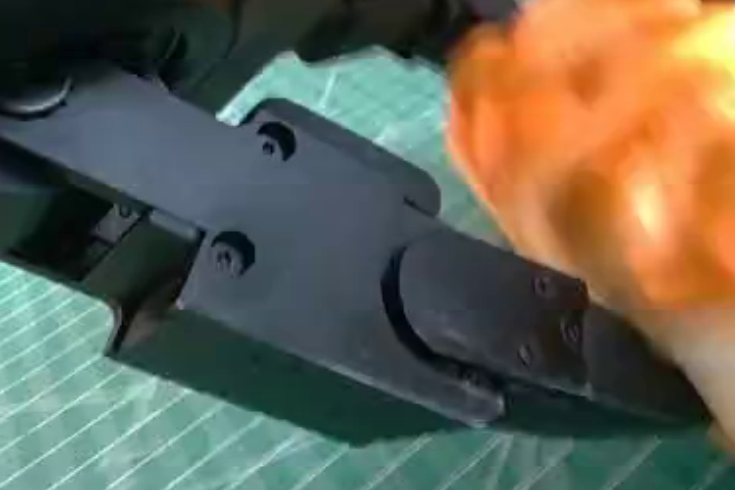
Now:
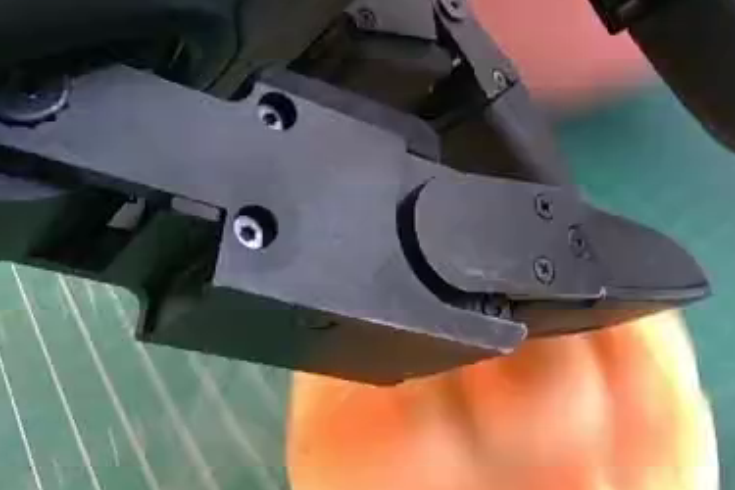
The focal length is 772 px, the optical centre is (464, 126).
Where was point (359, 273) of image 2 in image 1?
moved
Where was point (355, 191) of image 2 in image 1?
moved
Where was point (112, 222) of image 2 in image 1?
on the gripper
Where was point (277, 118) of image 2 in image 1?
on the gripper
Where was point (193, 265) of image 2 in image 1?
on the gripper
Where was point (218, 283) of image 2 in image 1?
on the gripper
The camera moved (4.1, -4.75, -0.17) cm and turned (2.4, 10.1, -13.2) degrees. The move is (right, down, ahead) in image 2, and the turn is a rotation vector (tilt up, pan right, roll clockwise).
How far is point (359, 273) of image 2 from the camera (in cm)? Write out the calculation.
In image 1: it moved, so can't triangulate
Estimated depth ≈ 7.7 cm
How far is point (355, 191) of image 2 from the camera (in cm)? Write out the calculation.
In image 1: it moved, so can't triangulate
Estimated depth ≈ 8.1 cm
